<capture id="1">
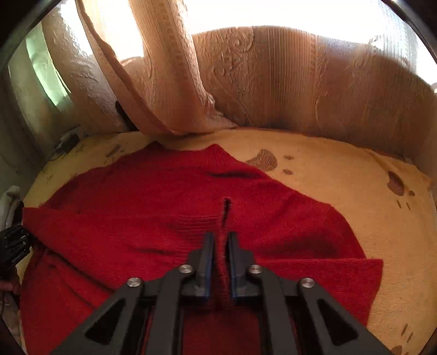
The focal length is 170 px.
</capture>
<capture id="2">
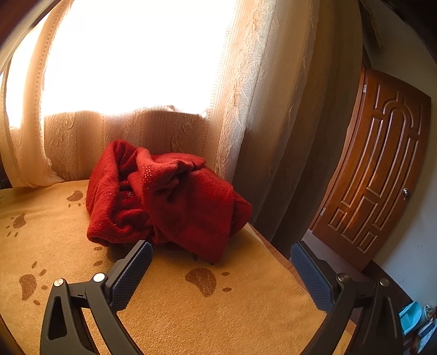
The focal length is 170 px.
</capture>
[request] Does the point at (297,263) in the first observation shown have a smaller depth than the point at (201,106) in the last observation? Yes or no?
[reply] Yes
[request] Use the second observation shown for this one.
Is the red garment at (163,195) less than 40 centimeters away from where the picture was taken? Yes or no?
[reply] Yes
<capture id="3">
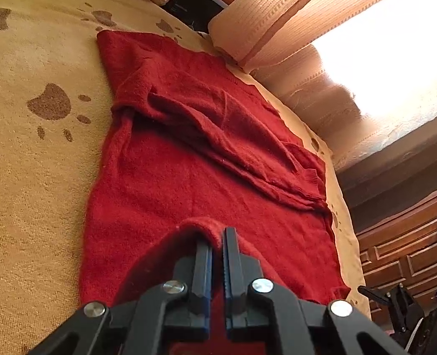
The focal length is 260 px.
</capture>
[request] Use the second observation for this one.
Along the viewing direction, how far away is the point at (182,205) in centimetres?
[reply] Approximately 20.2 centimeters
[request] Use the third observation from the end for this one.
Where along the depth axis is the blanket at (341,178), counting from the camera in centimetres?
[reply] Approximately 16.5 centimeters
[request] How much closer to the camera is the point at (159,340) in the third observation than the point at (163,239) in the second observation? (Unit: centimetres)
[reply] 13.8 centimeters
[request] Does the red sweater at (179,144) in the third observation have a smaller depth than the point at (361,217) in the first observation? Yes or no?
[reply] No
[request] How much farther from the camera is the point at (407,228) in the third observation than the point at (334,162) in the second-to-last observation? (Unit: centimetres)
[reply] 99.1 centimeters
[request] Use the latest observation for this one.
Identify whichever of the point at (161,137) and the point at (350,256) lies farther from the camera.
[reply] The point at (350,256)
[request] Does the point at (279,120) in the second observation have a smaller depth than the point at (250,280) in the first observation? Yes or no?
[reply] No
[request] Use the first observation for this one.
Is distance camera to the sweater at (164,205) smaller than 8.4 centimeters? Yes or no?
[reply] No
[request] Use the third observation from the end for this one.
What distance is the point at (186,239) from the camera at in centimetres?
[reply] Approximately 14.3 centimeters
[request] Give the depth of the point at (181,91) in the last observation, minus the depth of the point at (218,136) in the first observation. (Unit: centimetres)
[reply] 4.1 centimeters
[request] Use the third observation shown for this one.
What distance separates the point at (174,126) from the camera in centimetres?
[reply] Approximately 25.9 centimeters
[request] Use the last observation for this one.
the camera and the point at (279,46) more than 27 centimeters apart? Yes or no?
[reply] Yes
